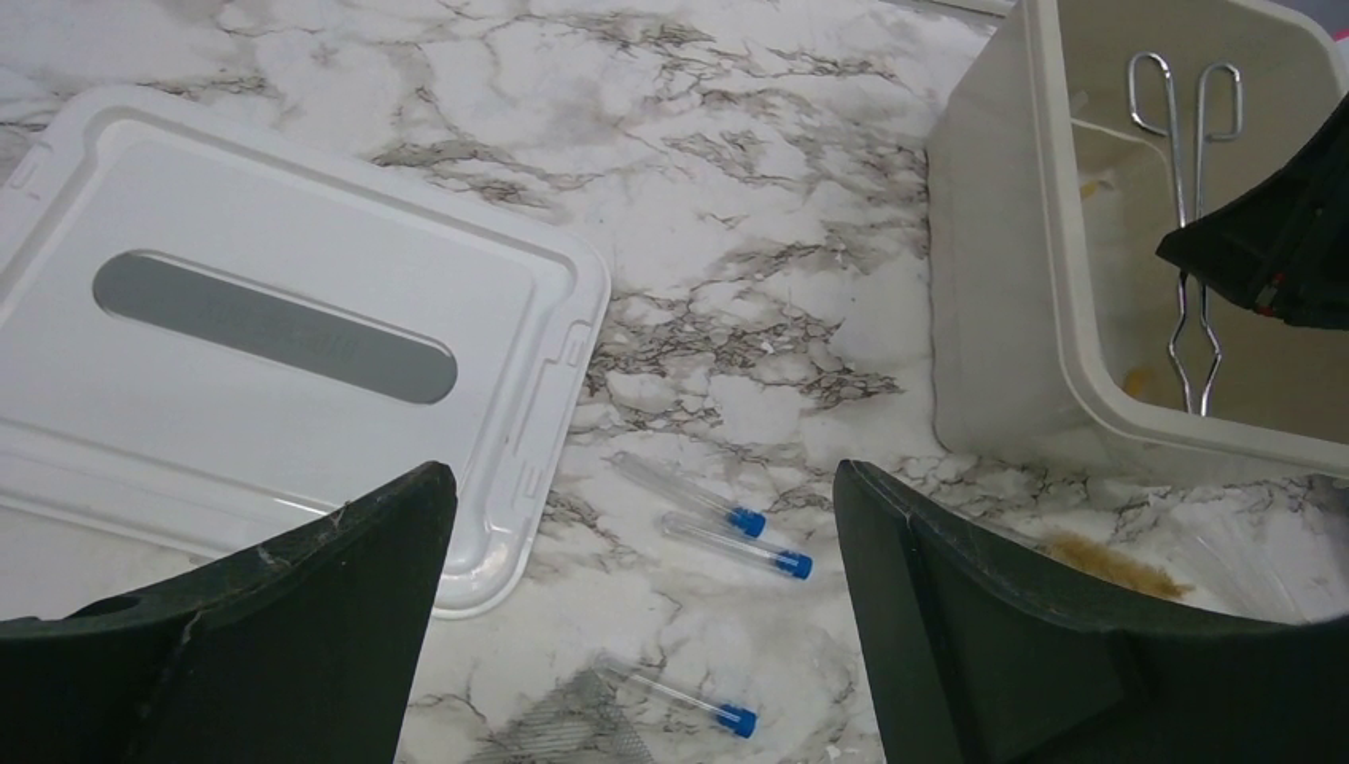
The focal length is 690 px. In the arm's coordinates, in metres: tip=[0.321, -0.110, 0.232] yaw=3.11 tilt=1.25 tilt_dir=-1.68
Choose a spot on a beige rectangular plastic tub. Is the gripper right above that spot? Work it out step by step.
Beige rectangular plastic tub: at (1052, 175)
Spot straight below the gripper: (559, 581)
Gap right in the picture ≈ 0.205 m
Gap up in the picture ≈ 0.171 m
Picture right, in the arm's axes = (cos(yaw), sin(yaw)) = (cos(3.11), sin(3.11)) = (-1.000, 0.032)
Picture up, in the arm's axes = (-sin(yaw), cos(yaw)) = (-0.032, -1.000)
Move = gap right × picture right + gap up × picture up = 0.205 × (-1.000, 0.032) + 0.171 × (-0.032, -1.000) = (-0.210, -0.164) m
Target = tip + move = (0.321, -0.110) + (-0.210, -0.164) = (0.111, -0.274) m
Length of the move = √((-0.210)² + (-0.164)²) = 0.266 m
Lined up (within 0.02 m)? 0.266 ≥ 0.02, so no
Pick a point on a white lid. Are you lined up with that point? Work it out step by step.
White lid: at (293, 274)
Spot straight below the gripper: (559, 581)
Gap right in the picture ≈ -0.144 m
Gap up in the picture ≈ 0.145 m
Picture right, in the arm's axes = (cos(yaw), sin(yaw)) = (cos(3.11), sin(3.11)) = (-1.000, 0.032)
Picture up, in the arm's axes = (-sin(yaw), cos(yaw)) = (-0.032, -1.000)
Move = gap right × picture right + gap up × picture up = -0.144 × (-1.000, 0.032) + 0.145 × (-0.032, -1.000) = (0.139, -0.150) m
Target = tip + move = (0.321, -0.110) + (0.139, -0.150) = (0.460, -0.260) m
Length of the move = √(0.139² + (-0.150)²) = 0.205 m
Lined up (within 0.02 m)? 0.205 ≥ 0.02, so no
